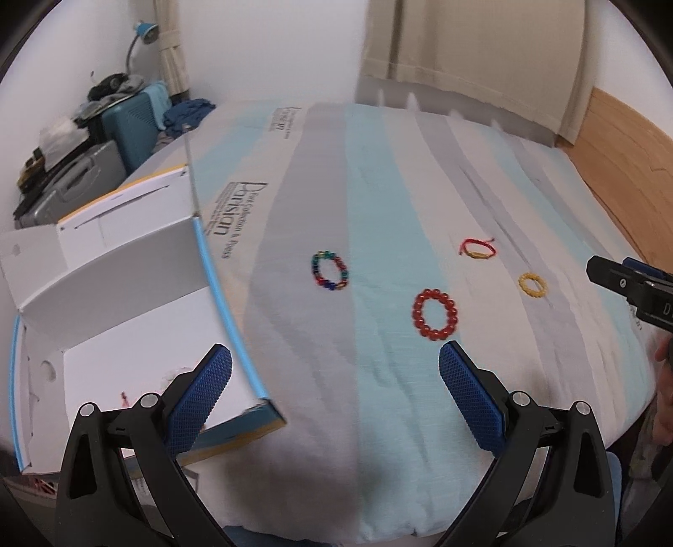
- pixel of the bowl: no bowl in this image
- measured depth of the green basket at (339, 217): can't see any green basket
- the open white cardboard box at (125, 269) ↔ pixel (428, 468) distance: 428mm
